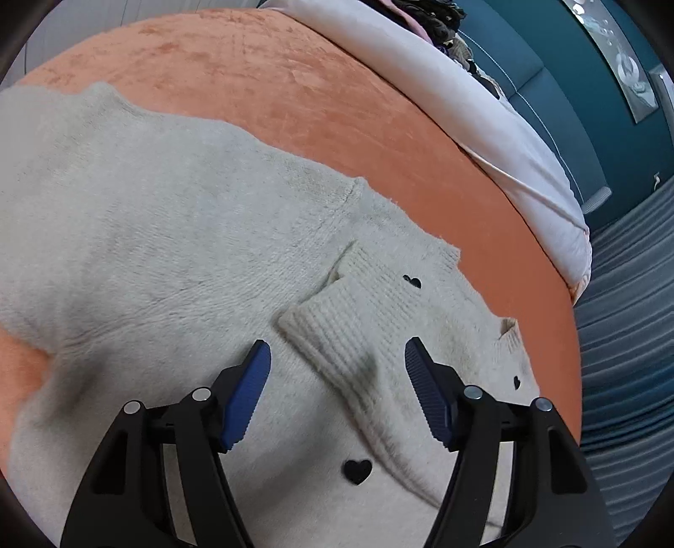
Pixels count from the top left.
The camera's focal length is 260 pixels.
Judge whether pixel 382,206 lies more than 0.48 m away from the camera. No
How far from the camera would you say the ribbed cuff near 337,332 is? It's about 0.136 m away.
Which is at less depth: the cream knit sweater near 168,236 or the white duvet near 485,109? The cream knit sweater, it seems.
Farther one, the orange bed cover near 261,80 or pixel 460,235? Pixel 460,235.
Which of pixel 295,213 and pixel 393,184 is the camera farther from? That's pixel 393,184.
